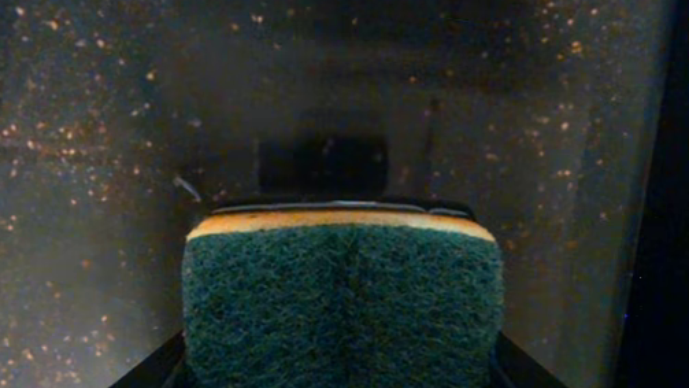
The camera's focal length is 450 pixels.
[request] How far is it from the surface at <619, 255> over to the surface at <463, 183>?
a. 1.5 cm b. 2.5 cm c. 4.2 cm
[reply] c
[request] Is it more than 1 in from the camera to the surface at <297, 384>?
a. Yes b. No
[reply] a
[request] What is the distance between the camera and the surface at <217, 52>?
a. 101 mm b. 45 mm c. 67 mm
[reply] a
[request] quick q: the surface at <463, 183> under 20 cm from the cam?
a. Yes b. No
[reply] a
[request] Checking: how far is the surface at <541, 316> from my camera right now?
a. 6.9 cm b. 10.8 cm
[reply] b
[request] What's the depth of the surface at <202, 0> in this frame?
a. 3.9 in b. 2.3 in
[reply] a
